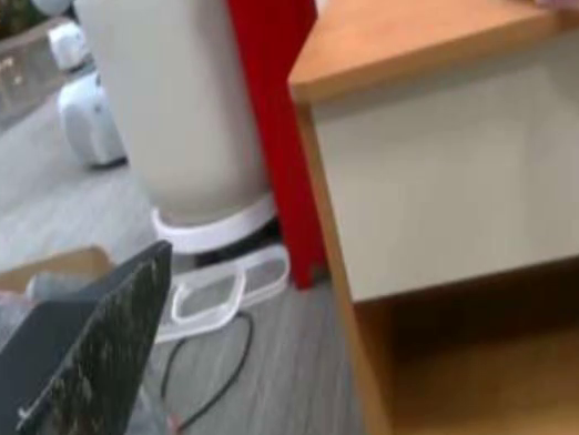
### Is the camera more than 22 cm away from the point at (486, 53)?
Yes.

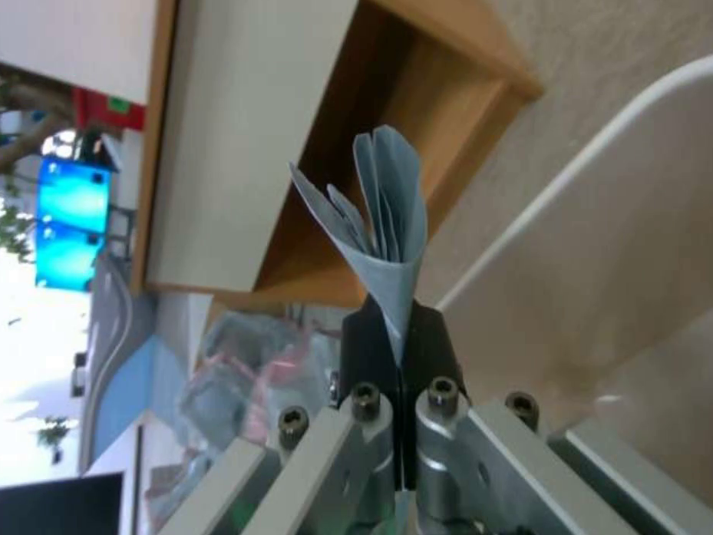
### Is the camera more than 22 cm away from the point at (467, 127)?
Yes.

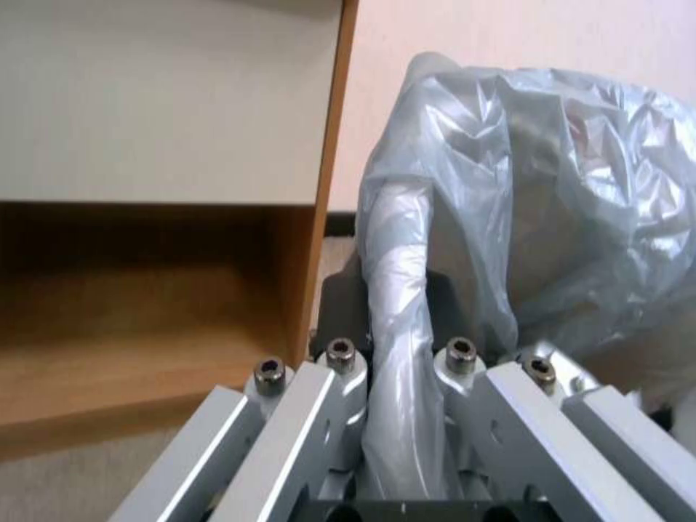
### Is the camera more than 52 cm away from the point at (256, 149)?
No.

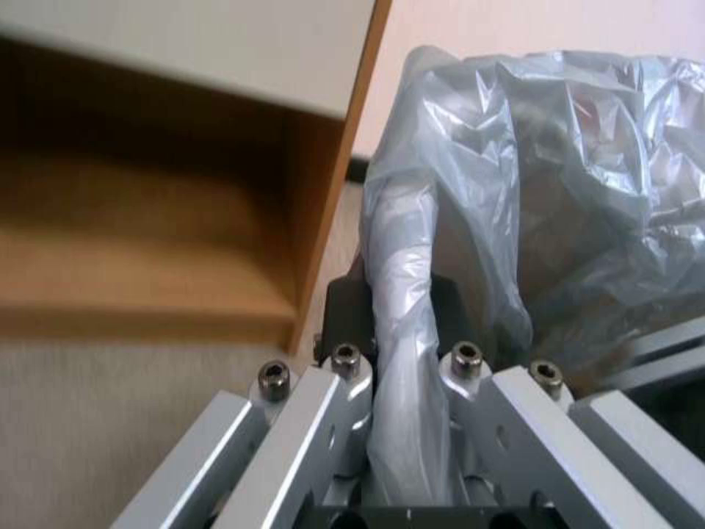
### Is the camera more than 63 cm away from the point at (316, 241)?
No.

